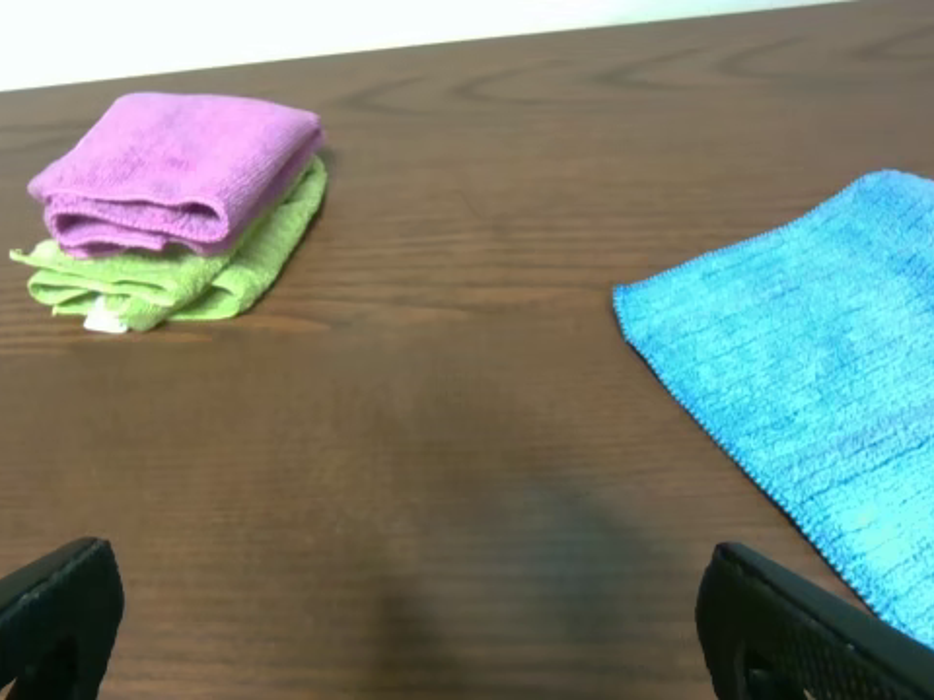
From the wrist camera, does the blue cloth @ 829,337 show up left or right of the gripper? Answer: right
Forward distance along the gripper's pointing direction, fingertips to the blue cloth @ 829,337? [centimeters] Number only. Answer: 18.8
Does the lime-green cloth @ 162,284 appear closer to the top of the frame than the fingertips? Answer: yes
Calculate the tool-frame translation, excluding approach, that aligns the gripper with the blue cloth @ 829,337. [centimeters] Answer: 19.4 right, 4.7 down
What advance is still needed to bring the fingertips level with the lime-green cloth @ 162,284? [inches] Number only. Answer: 8.6
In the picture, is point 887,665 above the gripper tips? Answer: no
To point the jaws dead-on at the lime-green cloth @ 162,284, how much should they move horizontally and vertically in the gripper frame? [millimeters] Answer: 117 left, 34 down
